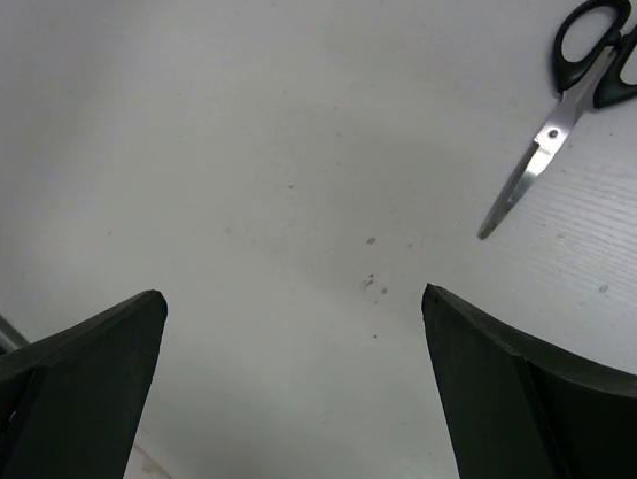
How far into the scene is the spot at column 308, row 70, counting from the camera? The z-distance from the camera to the spot at column 308, row 70 is 0.332m.
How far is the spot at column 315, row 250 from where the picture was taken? The spot at column 315, row 250 lies at roughly 0.302m from the camera.
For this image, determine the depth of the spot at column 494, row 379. The range from the camera to the spot at column 494, row 379 is 0.094m.
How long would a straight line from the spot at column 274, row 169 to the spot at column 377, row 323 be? The spot at column 274, row 169 and the spot at column 377, row 323 sit about 0.130m from each other.
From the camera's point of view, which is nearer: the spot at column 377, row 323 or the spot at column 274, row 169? Between the spot at column 377, row 323 and the spot at column 274, row 169, the lens is nearest to the spot at column 377, row 323.
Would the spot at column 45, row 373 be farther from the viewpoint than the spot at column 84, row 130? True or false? False
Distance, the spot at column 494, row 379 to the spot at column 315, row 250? Between the spot at column 494, row 379 and the spot at column 315, row 250, the distance is 0.212m.
